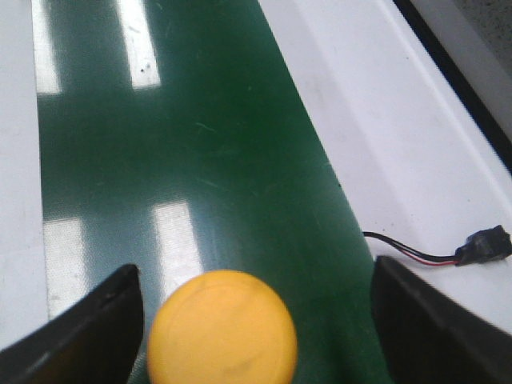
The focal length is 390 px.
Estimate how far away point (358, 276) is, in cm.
18.7
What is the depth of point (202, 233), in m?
0.189
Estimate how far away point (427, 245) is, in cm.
27.8
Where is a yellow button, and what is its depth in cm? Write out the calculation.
Location: (222, 330)
Endpoints: (152, 327), (293, 327)
Size in the image = 293 - 152 = 141 px
True size: about 3.9 cm
Depth = focal length * true size / size in the image = 390 * 3.9 / 141 = 10.8 cm
